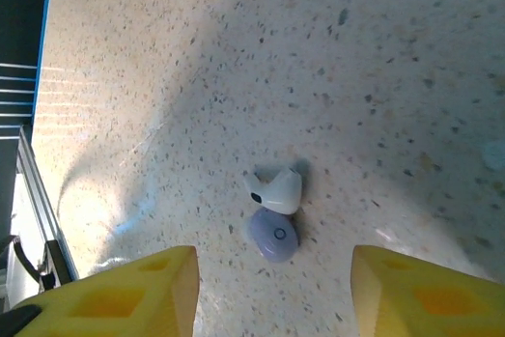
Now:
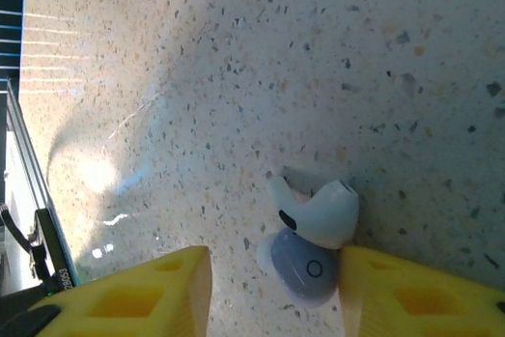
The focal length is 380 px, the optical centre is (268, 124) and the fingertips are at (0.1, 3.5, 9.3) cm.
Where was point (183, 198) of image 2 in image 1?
[183, 203]
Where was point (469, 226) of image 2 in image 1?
[363, 184]
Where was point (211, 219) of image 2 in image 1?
[204, 216]
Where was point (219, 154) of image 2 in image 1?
[210, 163]
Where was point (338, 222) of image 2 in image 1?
[290, 195]
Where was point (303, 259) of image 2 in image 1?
[272, 228]
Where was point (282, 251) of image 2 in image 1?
[258, 226]
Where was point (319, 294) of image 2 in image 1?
[282, 252]
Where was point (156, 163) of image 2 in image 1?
[161, 179]
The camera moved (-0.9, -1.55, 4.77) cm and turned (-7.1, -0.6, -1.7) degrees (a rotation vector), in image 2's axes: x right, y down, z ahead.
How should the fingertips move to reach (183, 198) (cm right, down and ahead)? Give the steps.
Match in image 1: (183, 203)
Lens distortion: small
With the camera's turn undone = (183, 203) rotated by (7.1, 0.6, 1.7) degrees = (187, 152)
Shift in y = 152 - 198 = -46 px
Pixels from centre = 152 - 124 = 28 px
Depth = (focal length * move down - pixels from centre * move ahead) / shift = (380 * (-1.55) - 28 * 4.77) / (-46) = (-589 - 133.56) / (-46) = -722.56 / (-46) = 15.7 cm
Right of the camera = (x - centre x) * depth / focal length = (183 - 268) * 15.7 / 380 = -3.5 cm
Down from the camera = (y - centre y) * depth / focal length = (198 - 124) * 15.7 / 380 = 3.1 cm
Offset = (right, down, depth) - fingertips = (-3.5, 3.1, 15.7) - (0.1, 3.5, 9.3) = (-3.6, -0.4, 6.4) cm
Between the fingers? no
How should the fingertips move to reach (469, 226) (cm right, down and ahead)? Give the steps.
Match in image 1: (363, 184)
Lens distortion: small
With the camera's turn undone = (363, 184) rotated by (7.1, 0.6, 1.7) degrees = (365, 139)
Shift in x = 365 - 469 = -104 px
Pixels from centre = 365 - 268 = 97 px
Depth = (focal length * move right - pixels from centre * move ahead) / shift = (380 * (-0.9) - 97 * 4.77) / (-104) = (-342 - 462.69) / (-104) = -804.69 / (-104) = 7.7 cm
Right of the camera = (x - centre x) * depth / focal length = (469 - 268) * 7.7 / 380 = 4.1 cm
Down from the camera = (y - centre y) * depth / focal length = (226 - 124) * 7.7 / 380 = 2.1 cm
Offset = (right, down, depth) - fingertips = (4.1, 2.1, 7.7) - (0.1, 3.5, 9.3) = (4.0, -1.4, -1.6) cm
Between the fingers? no
